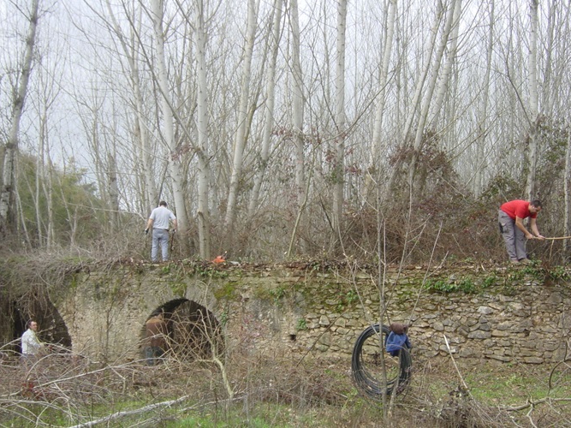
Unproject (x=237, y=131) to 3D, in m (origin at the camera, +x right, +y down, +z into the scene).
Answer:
(-1.17, -2.02, 12.80)

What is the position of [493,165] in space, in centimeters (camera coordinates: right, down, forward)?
(785, -183, 1985)

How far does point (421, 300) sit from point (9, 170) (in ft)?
39.5

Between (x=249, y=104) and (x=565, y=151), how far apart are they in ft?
26.8

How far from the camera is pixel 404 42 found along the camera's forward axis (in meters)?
15.2

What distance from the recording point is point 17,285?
12.7 meters

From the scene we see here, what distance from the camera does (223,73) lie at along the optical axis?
54.8 feet

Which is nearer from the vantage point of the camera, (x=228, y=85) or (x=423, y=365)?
(x=423, y=365)

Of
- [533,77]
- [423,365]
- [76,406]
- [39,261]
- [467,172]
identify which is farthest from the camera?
[467,172]

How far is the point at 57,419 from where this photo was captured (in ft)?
20.8

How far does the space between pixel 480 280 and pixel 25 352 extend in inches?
303

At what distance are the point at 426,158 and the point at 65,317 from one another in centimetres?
891

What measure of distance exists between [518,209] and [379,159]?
296cm

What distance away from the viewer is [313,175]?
11.8 m

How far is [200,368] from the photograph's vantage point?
7.44 m

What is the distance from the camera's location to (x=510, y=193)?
38.9ft

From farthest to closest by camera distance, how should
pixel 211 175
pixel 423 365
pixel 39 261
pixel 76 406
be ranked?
1. pixel 211 175
2. pixel 39 261
3. pixel 423 365
4. pixel 76 406

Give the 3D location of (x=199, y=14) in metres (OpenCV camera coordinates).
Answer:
(-1.86, -4.29, 11.29)

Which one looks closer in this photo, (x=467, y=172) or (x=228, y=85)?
(x=228, y=85)

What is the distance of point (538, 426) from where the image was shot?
19.8ft

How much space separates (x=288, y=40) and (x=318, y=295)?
5923 millimetres

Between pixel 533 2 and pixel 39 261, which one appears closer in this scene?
pixel 533 2

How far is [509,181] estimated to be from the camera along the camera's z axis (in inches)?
467
